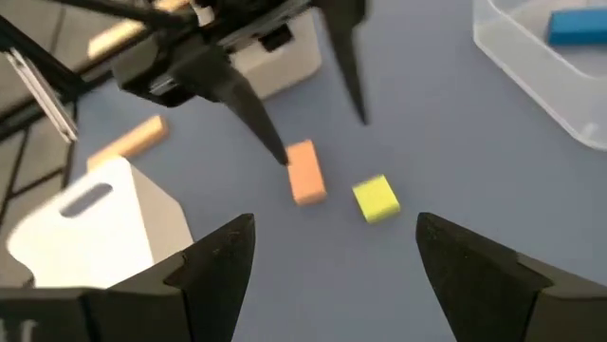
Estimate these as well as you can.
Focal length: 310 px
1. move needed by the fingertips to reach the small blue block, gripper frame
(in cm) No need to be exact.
23 right, 8 up and 20 forward
